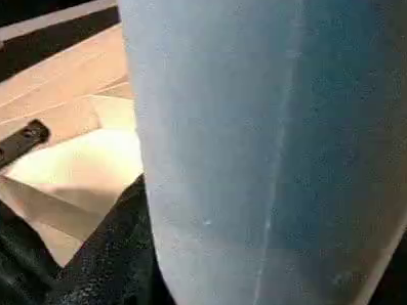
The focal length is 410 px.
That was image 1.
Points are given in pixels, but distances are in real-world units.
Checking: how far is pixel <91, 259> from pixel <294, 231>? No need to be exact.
They're about 4 cm apart.
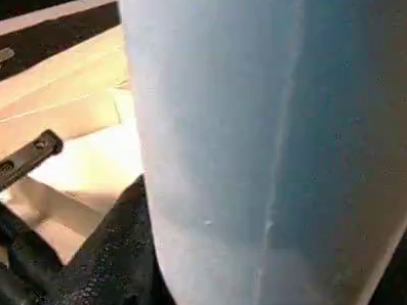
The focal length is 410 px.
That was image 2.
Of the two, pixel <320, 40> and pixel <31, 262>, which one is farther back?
Pixel <31, 262> is more distant.
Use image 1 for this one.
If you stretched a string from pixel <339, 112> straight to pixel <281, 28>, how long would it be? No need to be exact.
1 cm
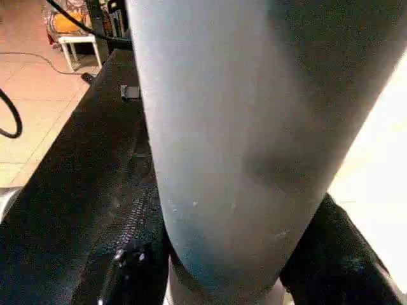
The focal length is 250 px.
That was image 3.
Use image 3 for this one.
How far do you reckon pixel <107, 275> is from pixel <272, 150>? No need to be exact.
Roughly 5 cm in a straight line.
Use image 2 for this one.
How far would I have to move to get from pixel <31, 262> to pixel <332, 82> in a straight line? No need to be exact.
Best guess: 23 cm.
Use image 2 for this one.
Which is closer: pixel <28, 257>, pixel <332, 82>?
pixel <332, 82>
